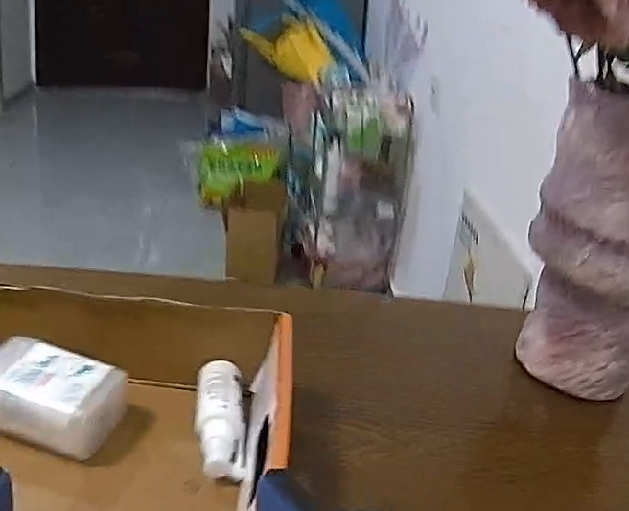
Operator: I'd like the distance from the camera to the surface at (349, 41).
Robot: Maybe 2.545 m.
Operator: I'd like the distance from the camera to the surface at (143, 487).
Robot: Maybe 0.395 m.
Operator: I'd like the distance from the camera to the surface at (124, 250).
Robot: Maybe 2.432 m.
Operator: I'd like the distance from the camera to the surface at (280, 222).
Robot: Maybe 2.256 m.
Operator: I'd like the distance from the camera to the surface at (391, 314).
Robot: Maybe 0.641 m.
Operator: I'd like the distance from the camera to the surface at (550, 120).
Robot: Maybe 1.163 m.
